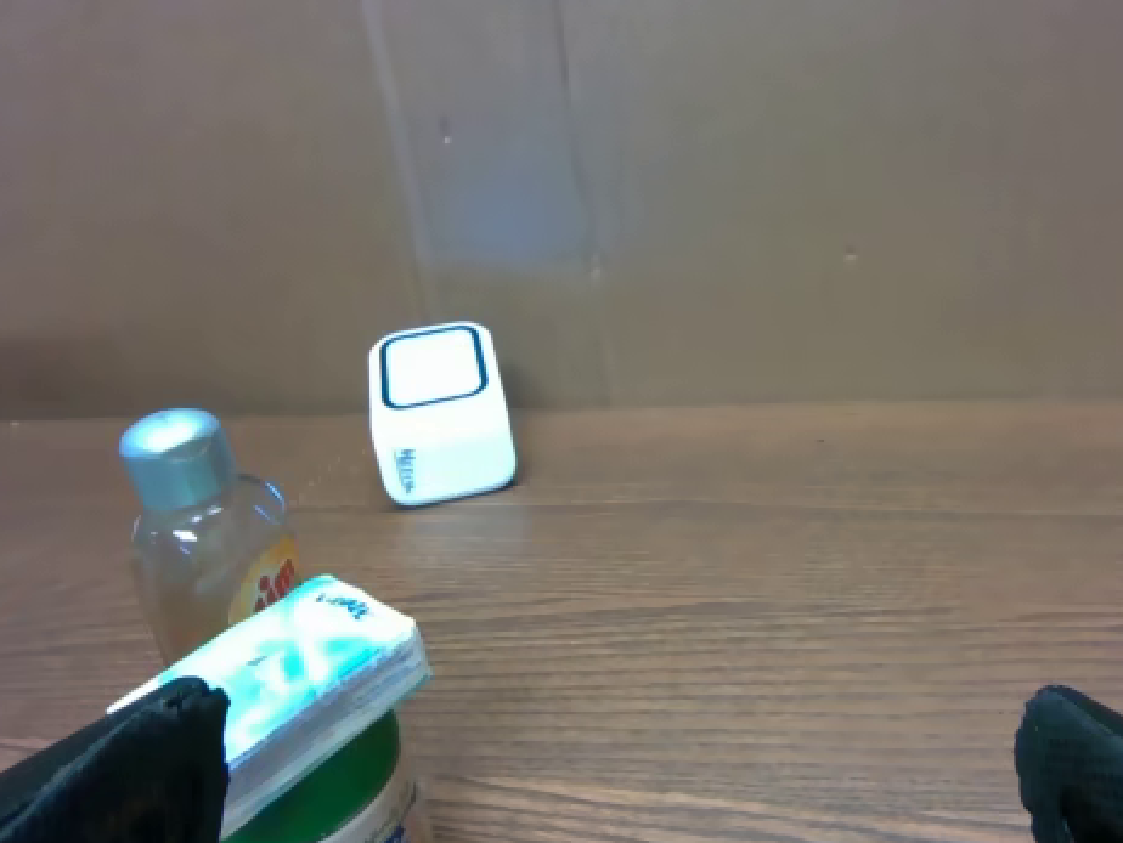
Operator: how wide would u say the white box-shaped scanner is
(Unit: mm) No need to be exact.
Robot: 89
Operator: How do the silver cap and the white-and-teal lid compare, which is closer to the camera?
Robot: white-and-teal lid
